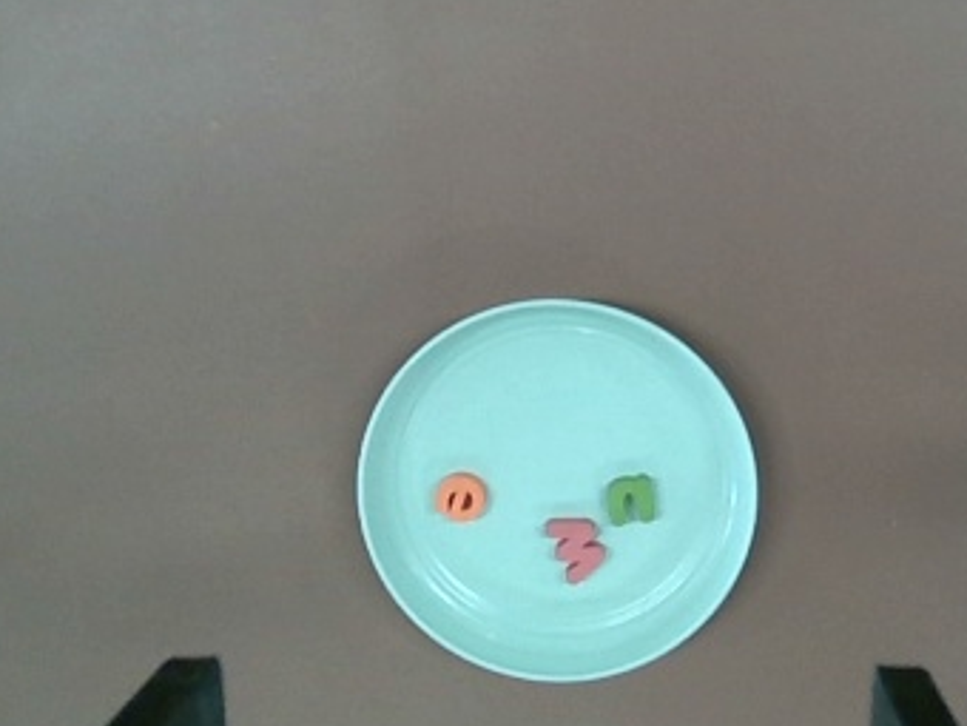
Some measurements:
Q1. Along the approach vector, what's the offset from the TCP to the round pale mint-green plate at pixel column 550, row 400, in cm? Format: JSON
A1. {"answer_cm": 39}

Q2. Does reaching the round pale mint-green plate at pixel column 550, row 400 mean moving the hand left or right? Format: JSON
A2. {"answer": "left"}

